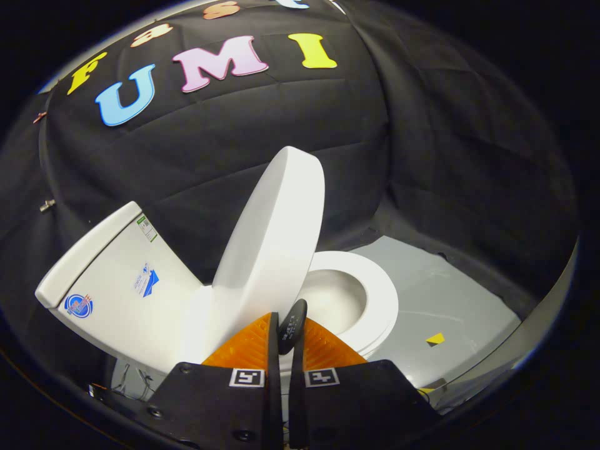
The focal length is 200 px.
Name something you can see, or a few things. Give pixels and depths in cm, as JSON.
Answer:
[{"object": "pale grey floor panel", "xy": [442, 294], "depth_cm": 49.1}, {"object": "seat", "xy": [380, 300], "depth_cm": 29.6}, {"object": "tank", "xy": [124, 281], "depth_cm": 21.9}, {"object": "small yellow marker", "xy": [435, 339], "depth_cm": 36.3}]

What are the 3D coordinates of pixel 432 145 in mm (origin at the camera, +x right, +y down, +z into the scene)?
(526, -363, 622)

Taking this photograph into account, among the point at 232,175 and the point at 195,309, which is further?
the point at 232,175

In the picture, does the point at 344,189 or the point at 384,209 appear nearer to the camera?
the point at 344,189

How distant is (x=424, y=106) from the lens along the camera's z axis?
0.56 m

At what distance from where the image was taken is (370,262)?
37.7 cm

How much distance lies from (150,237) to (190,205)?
1.200 feet

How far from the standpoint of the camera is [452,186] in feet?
2.03

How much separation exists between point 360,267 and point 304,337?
11.75 inches

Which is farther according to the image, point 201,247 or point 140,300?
point 201,247

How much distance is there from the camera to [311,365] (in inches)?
2.87

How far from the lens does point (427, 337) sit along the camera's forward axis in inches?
14.90

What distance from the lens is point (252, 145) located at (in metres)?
0.65

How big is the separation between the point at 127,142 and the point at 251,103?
48.9 centimetres

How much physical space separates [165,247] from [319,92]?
0.77 meters

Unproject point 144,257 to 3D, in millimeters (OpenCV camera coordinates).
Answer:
(-285, 66, 292)

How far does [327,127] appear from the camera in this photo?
0.68m

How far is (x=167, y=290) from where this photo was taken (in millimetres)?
314
